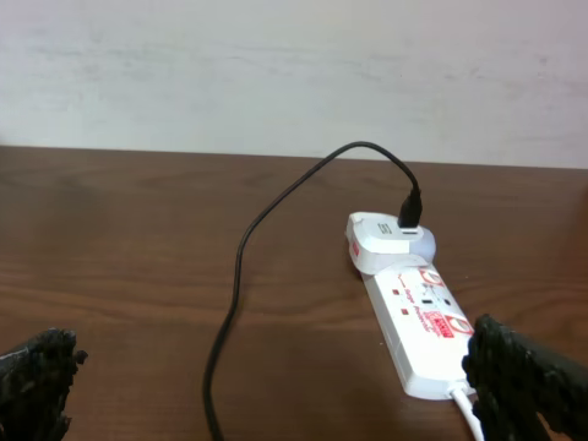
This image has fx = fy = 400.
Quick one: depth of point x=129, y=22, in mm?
Approx. 502 mm
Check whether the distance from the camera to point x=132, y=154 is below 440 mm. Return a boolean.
False
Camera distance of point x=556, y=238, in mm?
Approx. 483 mm
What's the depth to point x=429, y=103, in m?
Approx. 0.602 m
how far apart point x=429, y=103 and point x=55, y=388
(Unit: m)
Approx. 0.614 m
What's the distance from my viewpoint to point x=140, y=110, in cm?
Approx. 56.4 cm
